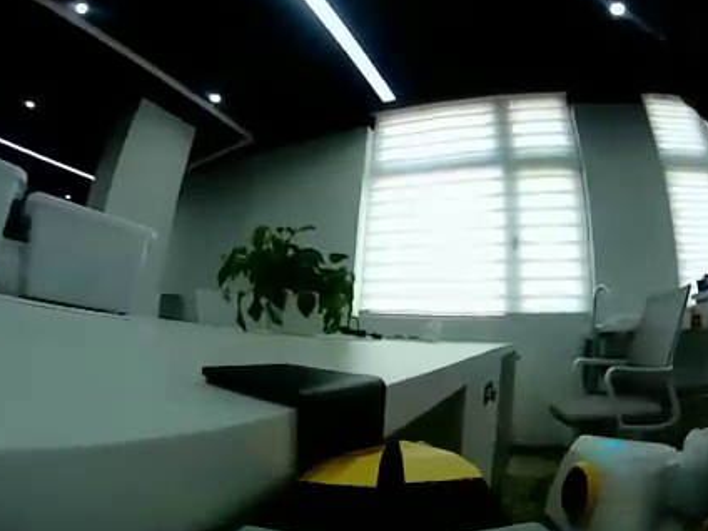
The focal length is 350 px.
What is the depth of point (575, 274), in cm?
220.8
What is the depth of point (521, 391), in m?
2.16
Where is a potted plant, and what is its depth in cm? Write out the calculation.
Pixel: (284, 271)
Edges: (217, 278), (353, 278)
Size in pixels = 353 - 217 = 136 px
Real size ≈ 40.5 cm
Distance = focal length · real size / size in pixels = 350 · 40.5 / 136 = 104.2 cm
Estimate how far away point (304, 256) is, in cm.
101.9
